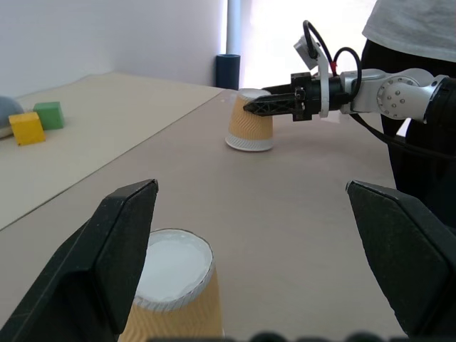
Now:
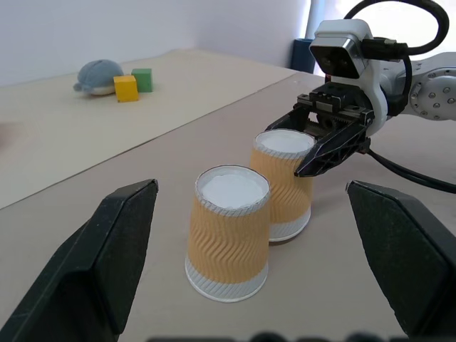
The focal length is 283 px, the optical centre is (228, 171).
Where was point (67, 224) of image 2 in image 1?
out of view
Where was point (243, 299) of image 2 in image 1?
out of view
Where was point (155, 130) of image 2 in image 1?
[69, 177]
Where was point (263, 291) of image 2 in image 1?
out of view
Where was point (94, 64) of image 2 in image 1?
out of view
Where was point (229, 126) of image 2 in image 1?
[158, 160]
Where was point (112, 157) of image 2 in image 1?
[10, 223]
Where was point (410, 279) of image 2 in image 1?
on the gripper
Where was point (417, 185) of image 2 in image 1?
hidden
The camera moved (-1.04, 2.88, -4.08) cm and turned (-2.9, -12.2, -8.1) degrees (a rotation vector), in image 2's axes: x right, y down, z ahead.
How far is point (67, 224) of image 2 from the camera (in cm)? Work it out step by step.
Same point in image 1: out of view, so can't triangulate
Depth by eye ≈ 26.6 cm
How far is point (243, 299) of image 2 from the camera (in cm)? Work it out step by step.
Same point in image 1: out of view, so can't triangulate
Depth by eye ≈ 20.9 cm
